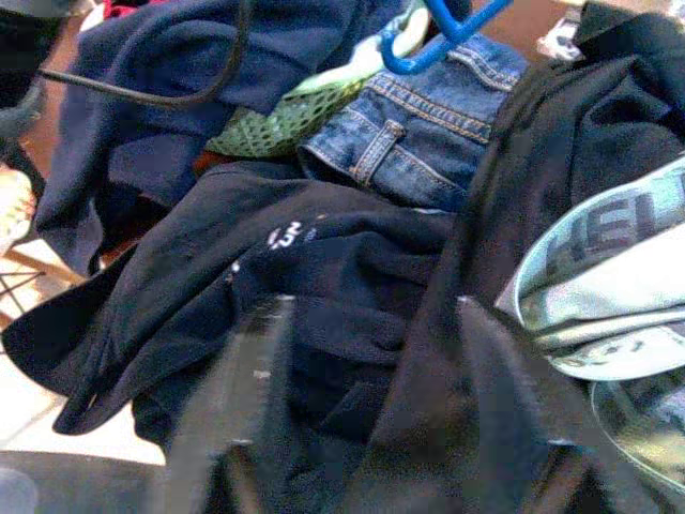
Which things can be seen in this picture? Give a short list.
Dark clothes, denim, green mesh, blue hook, black cable, gripper fingers
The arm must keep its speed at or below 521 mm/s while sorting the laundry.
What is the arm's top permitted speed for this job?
521 mm/s
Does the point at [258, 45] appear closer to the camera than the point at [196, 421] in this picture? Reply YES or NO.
NO
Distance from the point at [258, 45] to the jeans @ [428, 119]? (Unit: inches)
4.1 in
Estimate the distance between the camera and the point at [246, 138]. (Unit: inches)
11.0 in
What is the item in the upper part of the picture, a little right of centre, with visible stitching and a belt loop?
Blue denim jeans
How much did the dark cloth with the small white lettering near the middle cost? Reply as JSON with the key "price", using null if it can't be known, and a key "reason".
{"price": null, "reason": "The photo does not show what it cost."}
